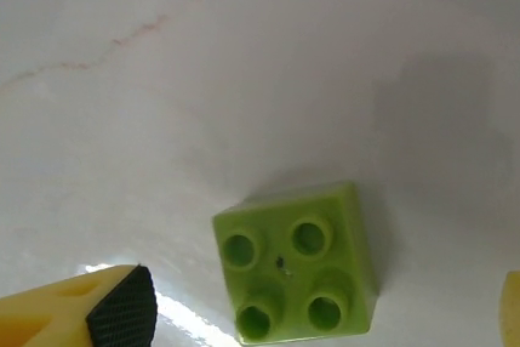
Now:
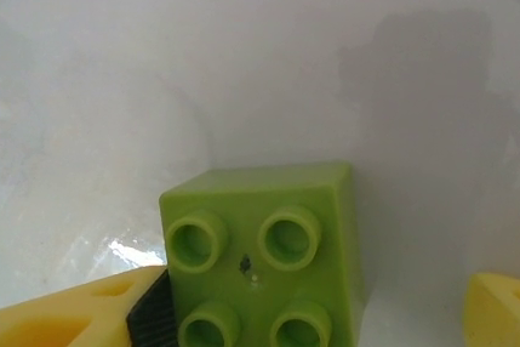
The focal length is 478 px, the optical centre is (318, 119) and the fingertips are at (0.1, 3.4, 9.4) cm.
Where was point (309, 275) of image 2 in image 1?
[326, 263]
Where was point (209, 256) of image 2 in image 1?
[252, 258]
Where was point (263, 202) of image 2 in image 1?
[288, 213]
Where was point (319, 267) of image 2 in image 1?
[333, 257]
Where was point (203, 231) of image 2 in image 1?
[246, 239]
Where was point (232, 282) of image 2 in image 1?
[271, 276]
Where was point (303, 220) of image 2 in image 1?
[318, 222]
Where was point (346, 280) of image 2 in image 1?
[354, 265]
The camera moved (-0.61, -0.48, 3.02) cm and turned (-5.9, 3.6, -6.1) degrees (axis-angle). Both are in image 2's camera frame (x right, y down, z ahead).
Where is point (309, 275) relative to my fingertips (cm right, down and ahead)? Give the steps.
Match in image 1: (326, 263)
Lens distortion: small
Without the rotation = (326, 263) rotated by (5.9, -3.6, 6.1) degrees = (284, 209)
Shift in y = 209 - 275 = -66 px
Pixels from centre = 209 - 119 = 90 px
Depth = (focal length * move down - pixels from centre * move ahead) / shift = (478 * (-0.48) - 90 * 3.02) / (-66) = (-229.44 - 271.8) / (-66) = -501.24 / (-66) = 7.6 cm
Right of the camera = (x - centre x) * depth / focal length = (309 - 318) * 7.6 / 478 = -0.1 cm
Down from the camera = (y - centre y) * depth / focal length = (275 - 119) * 7.6 / 478 = 2.5 cm
From the fingertips = (right, down, depth) - fingertips = (-0.1, 2.5, 7.6) - (0.1, 3.4, 9.4) = (-0.2, -0.9, -1.8) cm
Would closing now pinch that exact spot? maybe
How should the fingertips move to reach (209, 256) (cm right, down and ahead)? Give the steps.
Match in image 1: (252, 258)
Lens distortion: small
Without the rotation = (252, 258) rotated by (5.9, -3.6, 6.1) degrees = (211, 198)
Shift in y = 198 - 256 = -58 px
Pixels from centre = 198 - 119 = 79 px
Depth = (focal length * move down - pixels from centre * move ahead) / shift = (478 * (-0.48) - 79 * 3.02) / (-58) = (-229.44 - 238.58) / (-58) = -468.02 / (-58) = 8.1 cm
Right of the camera = (x - centre x) * depth / focal length = (209 - 318) * 8.1 / 478 = -1.8 cm
Down from the camera = (y - centre y) * depth / focal length = (256 - 119) * 8.1 / 478 = 2.3 cm
From the fingertips = (right, down, depth) - fingertips = (-1.8, 2.3, 8.1) - (0.1, 3.4, 9.4) = (-1.9, -1.1, -1.3) cm
Would closing now pinch that exact spot? maybe
